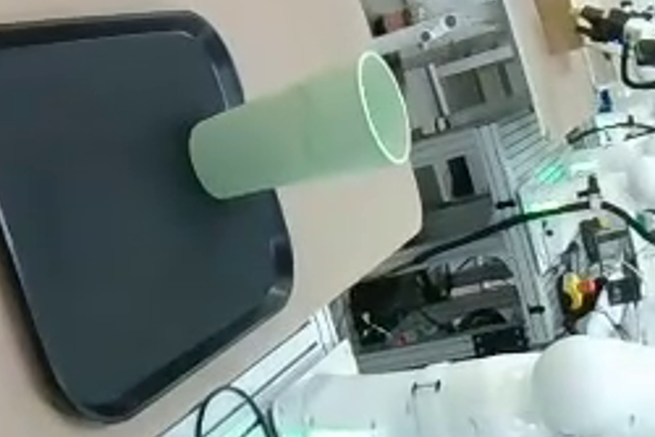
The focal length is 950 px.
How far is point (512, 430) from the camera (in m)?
1.006
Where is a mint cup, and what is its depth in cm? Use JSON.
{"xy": [339, 124], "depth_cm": 67.5}
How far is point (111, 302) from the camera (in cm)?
63.6
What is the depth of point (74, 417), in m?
0.586
